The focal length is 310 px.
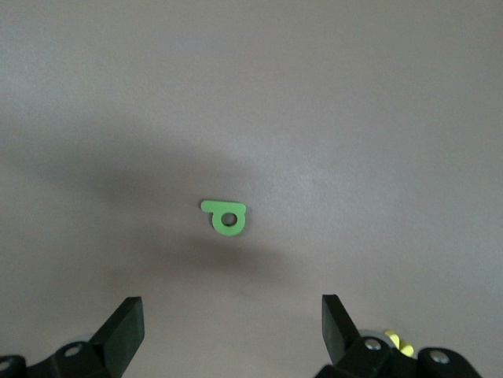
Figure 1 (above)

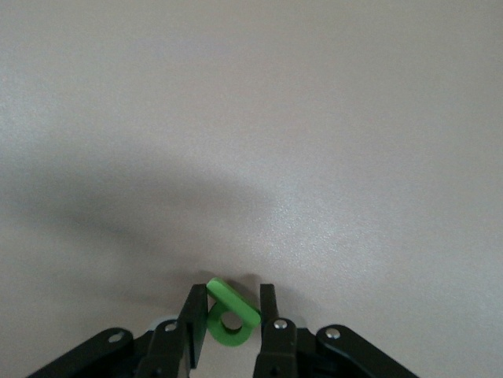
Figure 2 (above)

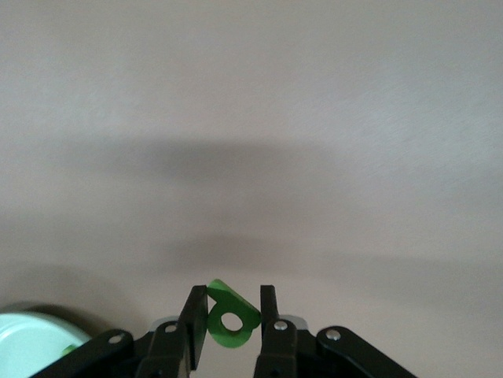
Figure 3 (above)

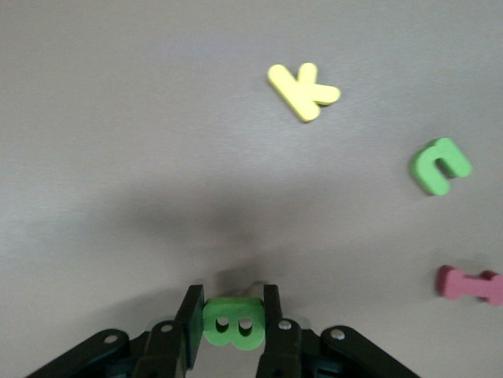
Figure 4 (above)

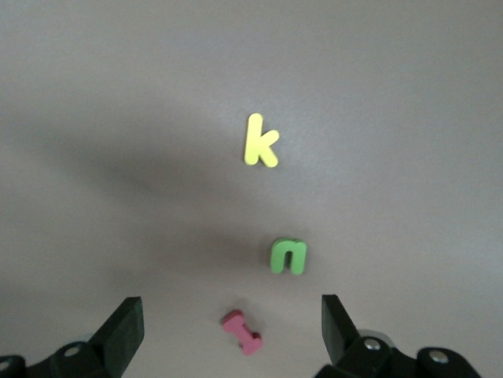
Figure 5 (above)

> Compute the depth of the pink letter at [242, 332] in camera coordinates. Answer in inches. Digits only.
8.6
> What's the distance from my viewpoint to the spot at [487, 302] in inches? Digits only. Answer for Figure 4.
6.6
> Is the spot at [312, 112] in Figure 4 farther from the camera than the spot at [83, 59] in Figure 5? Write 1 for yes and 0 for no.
0
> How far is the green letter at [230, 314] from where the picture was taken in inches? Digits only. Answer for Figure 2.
6.5
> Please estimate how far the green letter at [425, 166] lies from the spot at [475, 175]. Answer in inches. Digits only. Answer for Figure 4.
1.3
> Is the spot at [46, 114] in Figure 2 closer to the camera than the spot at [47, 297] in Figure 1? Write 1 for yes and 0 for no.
1
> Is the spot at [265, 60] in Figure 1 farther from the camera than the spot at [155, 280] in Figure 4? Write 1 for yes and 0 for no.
1
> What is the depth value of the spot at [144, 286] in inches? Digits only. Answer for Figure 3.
11.1
